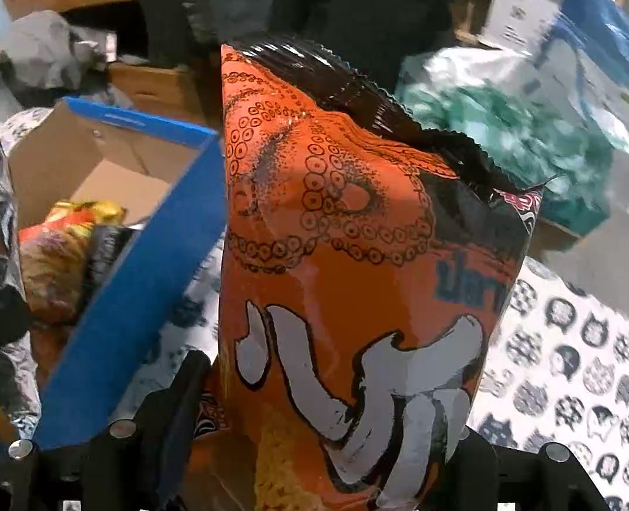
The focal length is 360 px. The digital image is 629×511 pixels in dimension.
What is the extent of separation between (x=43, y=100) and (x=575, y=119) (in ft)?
3.45

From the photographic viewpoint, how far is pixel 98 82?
2.580 feet

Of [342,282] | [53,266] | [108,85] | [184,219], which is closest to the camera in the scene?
[342,282]

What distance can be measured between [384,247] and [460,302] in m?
0.02

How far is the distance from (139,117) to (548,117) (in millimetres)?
467

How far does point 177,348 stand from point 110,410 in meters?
0.09

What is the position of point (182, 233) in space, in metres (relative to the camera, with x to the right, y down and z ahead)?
(-0.106, -0.018, 0.279)

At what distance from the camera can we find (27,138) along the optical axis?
287mm

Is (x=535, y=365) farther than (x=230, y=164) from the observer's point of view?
Yes

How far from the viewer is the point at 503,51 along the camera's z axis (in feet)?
1.49

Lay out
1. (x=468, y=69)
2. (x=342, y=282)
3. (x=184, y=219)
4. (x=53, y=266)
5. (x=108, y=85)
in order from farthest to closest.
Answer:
(x=108, y=85), (x=468, y=69), (x=184, y=219), (x=53, y=266), (x=342, y=282)

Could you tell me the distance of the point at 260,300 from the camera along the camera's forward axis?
0.07 meters

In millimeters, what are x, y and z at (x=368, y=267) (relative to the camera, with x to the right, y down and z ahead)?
(10, 2, 65)

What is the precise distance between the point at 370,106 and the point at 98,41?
3.433 ft

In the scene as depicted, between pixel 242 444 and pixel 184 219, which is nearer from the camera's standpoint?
pixel 242 444

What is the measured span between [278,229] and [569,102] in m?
0.45

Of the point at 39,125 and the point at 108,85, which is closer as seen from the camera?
the point at 39,125

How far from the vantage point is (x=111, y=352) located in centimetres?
23.7

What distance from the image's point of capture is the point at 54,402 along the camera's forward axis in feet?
0.60

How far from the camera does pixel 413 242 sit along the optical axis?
0.216ft

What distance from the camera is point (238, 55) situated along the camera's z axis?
0.269 feet

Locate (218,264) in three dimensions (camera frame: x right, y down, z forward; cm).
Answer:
(-9.0, 0.8, 33.5)

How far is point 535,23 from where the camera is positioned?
44.2 centimetres
